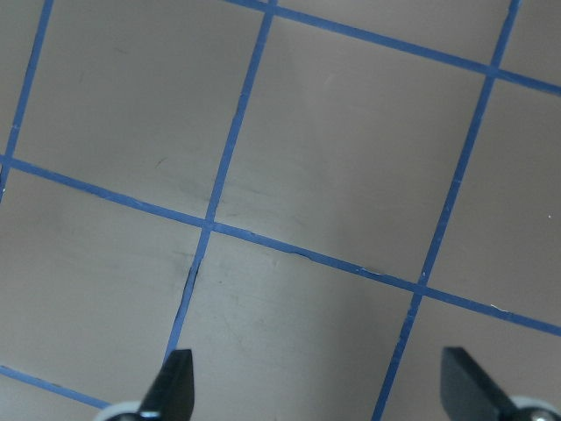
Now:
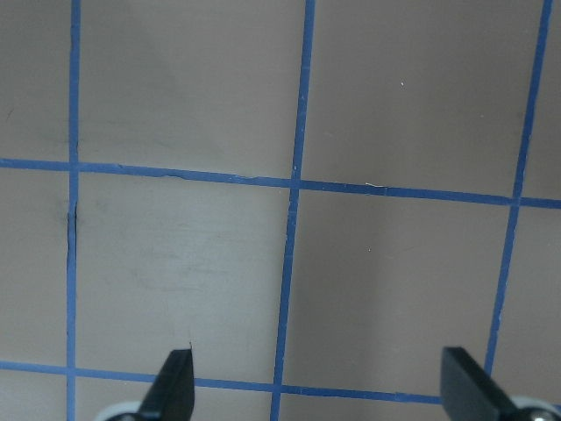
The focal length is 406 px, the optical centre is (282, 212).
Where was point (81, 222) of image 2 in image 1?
[201, 278]
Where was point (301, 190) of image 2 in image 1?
[424, 297]
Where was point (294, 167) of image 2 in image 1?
[422, 273]
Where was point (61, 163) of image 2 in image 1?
[197, 219]
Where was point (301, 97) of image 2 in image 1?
[446, 208]
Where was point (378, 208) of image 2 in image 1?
[497, 332]
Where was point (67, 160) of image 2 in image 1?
[203, 217]
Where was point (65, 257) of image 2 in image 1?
[175, 308]
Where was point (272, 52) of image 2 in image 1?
[427, 159]
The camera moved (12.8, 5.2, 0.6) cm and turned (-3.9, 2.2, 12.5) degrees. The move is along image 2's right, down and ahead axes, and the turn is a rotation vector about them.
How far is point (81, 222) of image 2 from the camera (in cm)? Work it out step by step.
Match in image 1: (201, 278)
Lens distortion: small
Corrected for the turn = (201, 278) rotated by (3.9, -2.2, -12.5) degrees = (199, 268)
Shift in x = 199 - 81 = 118 px
Pixels from centre = 199 - 282 = -83 px
Depth = (focal length * move right - pixels from centre * move ahead) / shift = (406 * 12.8 - (-83) * 0.6) / 118 = (5196.8 - (-49.8)) / 118 = 5246.6 / 118 = 44.5 cm
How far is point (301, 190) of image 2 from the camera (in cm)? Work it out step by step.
Match in image 1: (424, 297)
Lens distortion: small
Corrected for the turn = (424, 297) rotated by (3.9, -2.2, -12.5) degrees = (417, 238)
Shift in x = 417 - 301 = 116 px
Pixels from centre = 417 - 282 = 135 px
Depth = (focal length * move right - pixels from centre * move ahead) / shift = (406 * 12.8 - 135 * 0.6) / 116 = (5196.8 - 81) / 116 = 5115.8 / 116 = 44.1 cm
